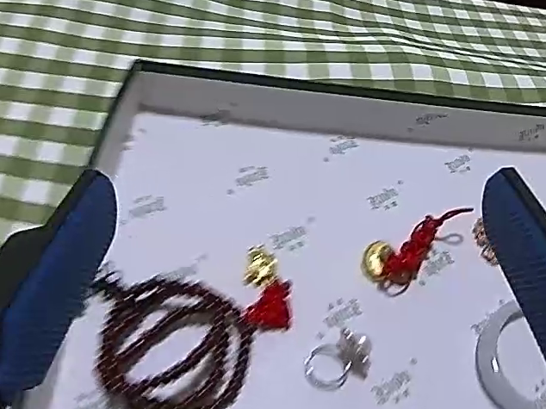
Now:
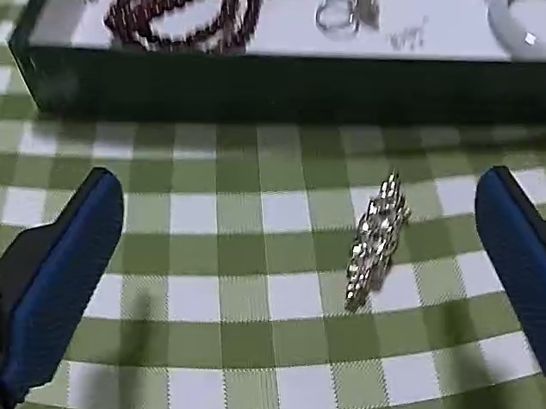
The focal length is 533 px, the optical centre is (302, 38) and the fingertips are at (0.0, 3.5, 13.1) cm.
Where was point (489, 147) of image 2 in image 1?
out of view
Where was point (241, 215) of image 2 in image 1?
out of view
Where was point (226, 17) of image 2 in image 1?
[215, 376]
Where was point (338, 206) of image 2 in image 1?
out of view
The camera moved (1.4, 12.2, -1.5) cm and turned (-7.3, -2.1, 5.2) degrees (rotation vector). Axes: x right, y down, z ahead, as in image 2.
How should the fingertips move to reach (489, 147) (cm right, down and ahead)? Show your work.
Match in image 1: out of view, so can't triangulate
Depth ≈ 18.3 cm
Right of the camera ≈ 6.8 cm
Down from the camera ≈ 4.0 cm
Offset = (right, down, depth) - fingertips = (6.8, 4.0, 18.3) - (0.0, 3.5, 13.1) = (6.8, 0.5, 5.2) cm
Between the fingers? no
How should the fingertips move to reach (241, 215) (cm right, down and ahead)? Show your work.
Match in image 1: out of view, so can't triangulate
Depth ≈ 15.9 cm
Right of the camera ≈ -1.9 cm
Down from the camera ≈ 5.5 cm
Offset = (right, down, depth) - fingertips = (-1.9, 5.5, 15.9) - (0.0, 3.5, 13.1) = (-1.9, 2.0, 2.8) cm
Between the fingers? no
